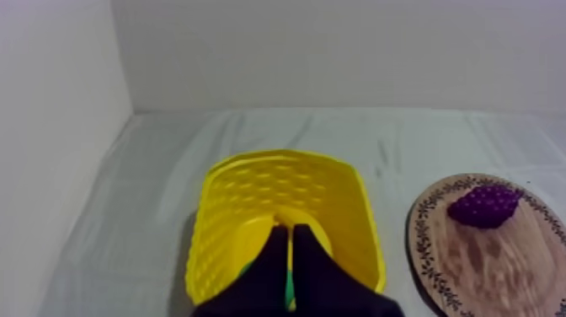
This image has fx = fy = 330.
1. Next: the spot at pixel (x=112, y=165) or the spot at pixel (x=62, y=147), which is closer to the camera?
That would be the spot at pixel (x=62, y=147).
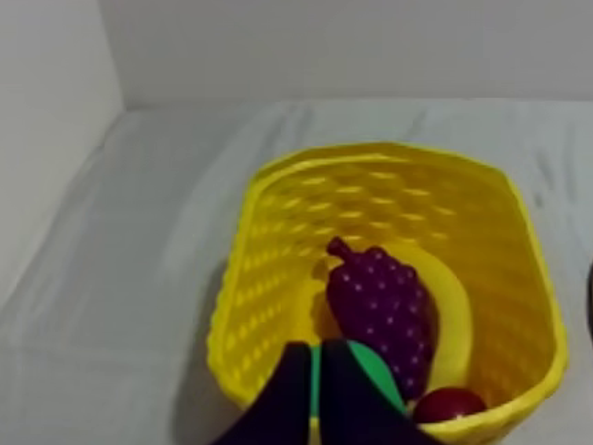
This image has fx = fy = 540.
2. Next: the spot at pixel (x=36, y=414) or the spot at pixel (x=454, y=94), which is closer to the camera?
That would be the spot at pixel (x=36, y=414).
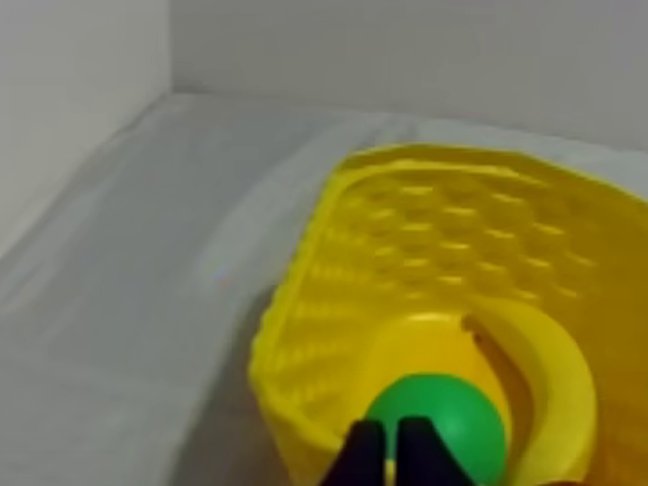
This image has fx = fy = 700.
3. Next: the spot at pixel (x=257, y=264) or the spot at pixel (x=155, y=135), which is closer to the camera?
That would be the spot at pixel (x=257, y=264).
